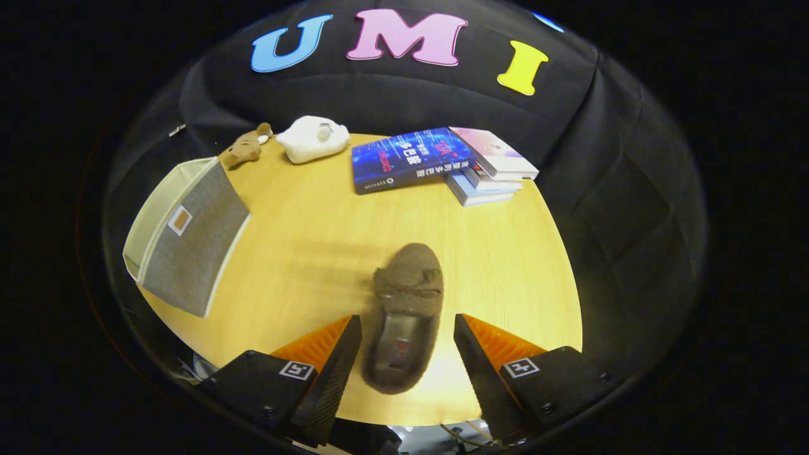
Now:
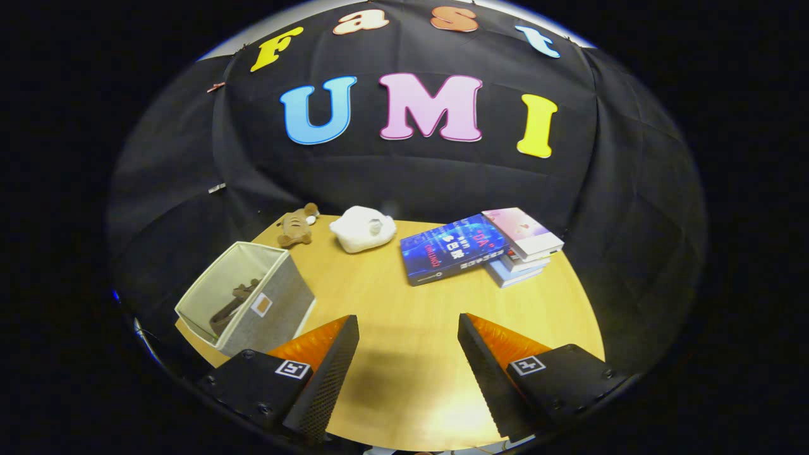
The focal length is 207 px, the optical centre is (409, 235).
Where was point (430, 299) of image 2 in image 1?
[378, 210]
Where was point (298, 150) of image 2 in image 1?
[258, 78]
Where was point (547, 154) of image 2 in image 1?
[530, 92]
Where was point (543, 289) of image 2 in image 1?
[512, 217]
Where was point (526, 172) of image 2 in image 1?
[503, 103]
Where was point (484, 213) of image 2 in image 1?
[451, 128]
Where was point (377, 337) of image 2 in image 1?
[310, 255]
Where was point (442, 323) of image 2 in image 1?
[389, 241]
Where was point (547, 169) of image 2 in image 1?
[528, 105]
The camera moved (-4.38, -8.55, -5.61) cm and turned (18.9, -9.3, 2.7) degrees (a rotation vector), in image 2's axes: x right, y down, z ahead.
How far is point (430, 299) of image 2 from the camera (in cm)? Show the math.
In image 1: (378, 210)
Lens distortion: too large to triangulate
Depth by eye ~ 45.2 cm
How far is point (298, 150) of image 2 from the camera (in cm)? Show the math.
In image 1: (258, 78)
Lens distortion: too large to triangulate
Depth by eye ~ 70.1 cm
